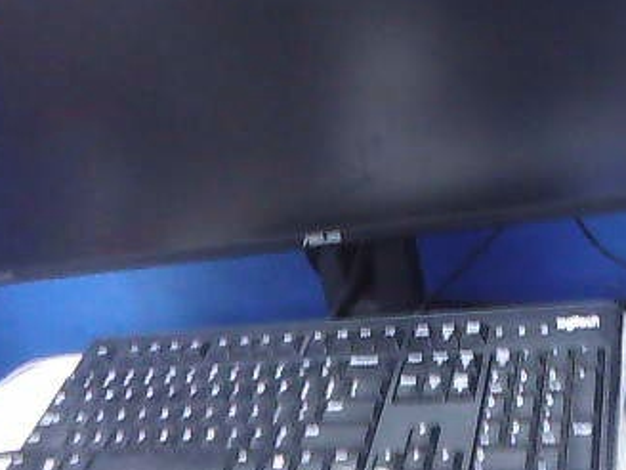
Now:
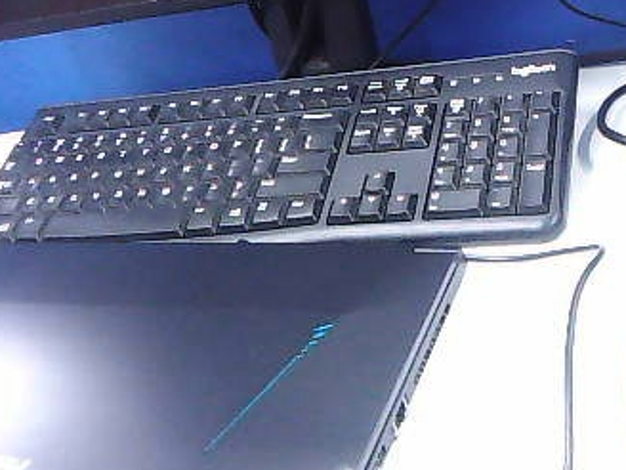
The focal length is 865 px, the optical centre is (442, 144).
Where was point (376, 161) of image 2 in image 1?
[422, 414]
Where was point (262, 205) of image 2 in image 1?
[305, 457]
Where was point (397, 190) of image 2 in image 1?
[442, 447]
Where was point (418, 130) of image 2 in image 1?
[464, 383]
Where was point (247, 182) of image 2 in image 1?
[291, 430]
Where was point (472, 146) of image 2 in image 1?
[518, 402]
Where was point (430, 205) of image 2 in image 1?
[475, 466]
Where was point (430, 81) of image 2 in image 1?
[476, 330]
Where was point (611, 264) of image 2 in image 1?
out of view
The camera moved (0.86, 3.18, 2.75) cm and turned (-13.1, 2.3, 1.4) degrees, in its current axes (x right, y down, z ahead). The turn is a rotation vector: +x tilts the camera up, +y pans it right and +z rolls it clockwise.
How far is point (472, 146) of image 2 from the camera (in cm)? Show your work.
Same point in image 1: (518, 402)
Lens distortion: small
With the camera's turn undone = (518, 402) rotated by (13.1, -2.3, -1.4) degrees = (484, 195)
Parallax in y = 195 − 146 = 49 px
Pixels from centre = 195 − 144 = 51 px
Depth = (focal length × move down − pixels from centre × move ahead) / parallax = (865 × 3.18 − 51 × 2.75) / 49 = (2750.7 − 140.25) / 49 = 2610.45 / 49 = 53.3 cm
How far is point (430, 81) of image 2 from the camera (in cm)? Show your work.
Same point in image 1: (476, 330)
Lens distortion: small
With the camera's turn undone = (476, 330) rotated by (13.1, -2.3, -1.4) degrees = (443, 129)
Parallax in y = 129 − 81 = 48 px
Pixels from centre = 129 − 144 = -15 px
Depth = (focal length × move down − pixels from centre × move ahead) / parallax = (865 × 3.18 − (-15) × 2.75) / 48 = (2750.7 − (-41.25)) / 48 = 2791.95 / 48 = 58.2 cm
